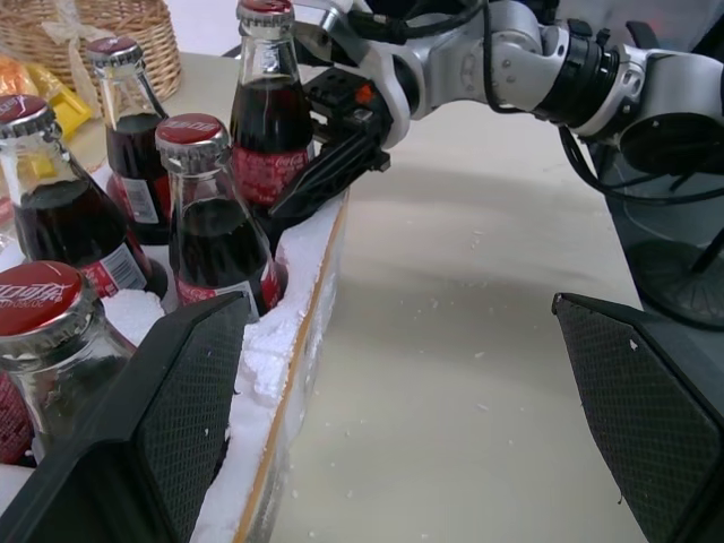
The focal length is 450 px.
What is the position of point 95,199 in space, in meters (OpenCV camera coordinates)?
(-0.130, -0.037, 0.217)

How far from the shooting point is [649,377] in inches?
2.75

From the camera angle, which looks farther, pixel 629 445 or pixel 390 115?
pixel 390 115

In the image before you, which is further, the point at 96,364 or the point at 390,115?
the point at 390,115

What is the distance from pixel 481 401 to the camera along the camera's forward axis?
11.56 inches

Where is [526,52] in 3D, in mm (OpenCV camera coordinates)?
(106, -142, 283)

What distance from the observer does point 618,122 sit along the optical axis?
0.30m

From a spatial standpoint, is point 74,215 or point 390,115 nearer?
point 74,215

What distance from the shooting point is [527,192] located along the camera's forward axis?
0.47 m

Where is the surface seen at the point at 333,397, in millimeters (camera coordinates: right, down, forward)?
(-18, 80, 291)

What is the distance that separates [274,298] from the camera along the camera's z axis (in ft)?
0.77

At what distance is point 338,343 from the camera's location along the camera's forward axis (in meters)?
0.32

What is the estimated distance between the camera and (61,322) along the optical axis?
11.4cm

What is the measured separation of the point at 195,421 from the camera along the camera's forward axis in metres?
0.07

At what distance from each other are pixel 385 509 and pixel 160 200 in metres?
0.23

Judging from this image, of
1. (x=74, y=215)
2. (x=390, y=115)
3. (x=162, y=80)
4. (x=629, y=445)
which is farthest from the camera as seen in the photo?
(x=162, y=80)

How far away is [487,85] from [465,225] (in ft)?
0.49

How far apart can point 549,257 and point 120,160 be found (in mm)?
342

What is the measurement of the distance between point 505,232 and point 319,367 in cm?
22.3

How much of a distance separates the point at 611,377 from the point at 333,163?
8.11 inches

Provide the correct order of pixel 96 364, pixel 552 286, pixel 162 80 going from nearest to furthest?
pixel 96 364
pixel 552 286
pixel 162 80

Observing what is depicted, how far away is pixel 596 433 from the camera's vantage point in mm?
86

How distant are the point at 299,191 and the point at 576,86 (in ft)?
0.65
